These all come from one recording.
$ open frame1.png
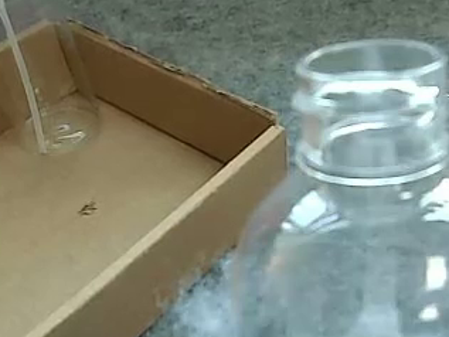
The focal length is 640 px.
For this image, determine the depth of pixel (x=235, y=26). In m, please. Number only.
0.390
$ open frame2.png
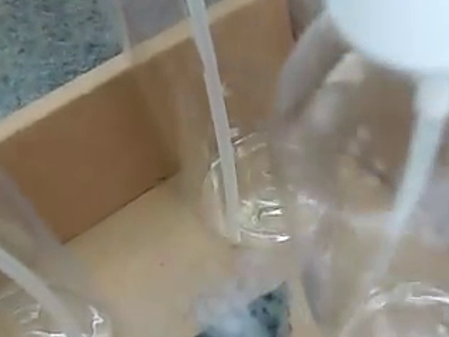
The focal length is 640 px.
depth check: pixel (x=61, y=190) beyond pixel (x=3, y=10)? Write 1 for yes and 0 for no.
0
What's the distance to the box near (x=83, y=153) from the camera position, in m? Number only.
0.164
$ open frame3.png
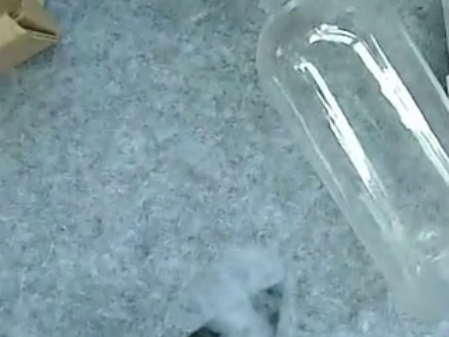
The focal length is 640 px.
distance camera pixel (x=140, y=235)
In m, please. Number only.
0.203
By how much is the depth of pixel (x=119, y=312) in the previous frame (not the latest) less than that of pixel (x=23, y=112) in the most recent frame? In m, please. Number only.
0.038
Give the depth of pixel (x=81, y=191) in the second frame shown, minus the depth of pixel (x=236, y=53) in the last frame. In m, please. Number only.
-0.026
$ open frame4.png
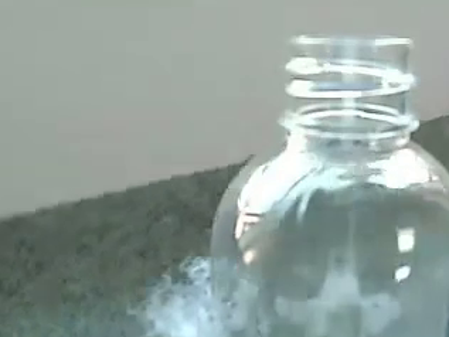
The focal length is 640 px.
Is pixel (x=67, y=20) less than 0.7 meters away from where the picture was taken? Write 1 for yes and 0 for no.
1
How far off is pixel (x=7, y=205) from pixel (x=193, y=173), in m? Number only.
0.146
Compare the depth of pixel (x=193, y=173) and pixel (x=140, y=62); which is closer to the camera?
pixel (x=140, y=62)
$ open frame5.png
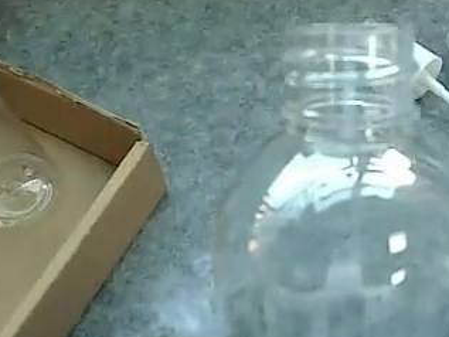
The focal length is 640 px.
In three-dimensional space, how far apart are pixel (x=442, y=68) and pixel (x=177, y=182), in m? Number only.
0.138
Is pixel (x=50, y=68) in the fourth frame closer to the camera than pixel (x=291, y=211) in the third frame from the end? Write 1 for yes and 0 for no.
0
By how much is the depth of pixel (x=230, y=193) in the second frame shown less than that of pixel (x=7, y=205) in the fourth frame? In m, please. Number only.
0.356
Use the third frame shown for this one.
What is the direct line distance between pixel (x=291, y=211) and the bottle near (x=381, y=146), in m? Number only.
0.036
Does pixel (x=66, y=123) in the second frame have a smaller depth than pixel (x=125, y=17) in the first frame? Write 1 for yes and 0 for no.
1
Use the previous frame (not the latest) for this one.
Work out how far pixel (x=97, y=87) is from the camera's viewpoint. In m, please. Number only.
0.472
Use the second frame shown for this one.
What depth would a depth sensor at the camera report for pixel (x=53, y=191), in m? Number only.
0.166
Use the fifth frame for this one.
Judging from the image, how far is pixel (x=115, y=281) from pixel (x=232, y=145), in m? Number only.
0.081
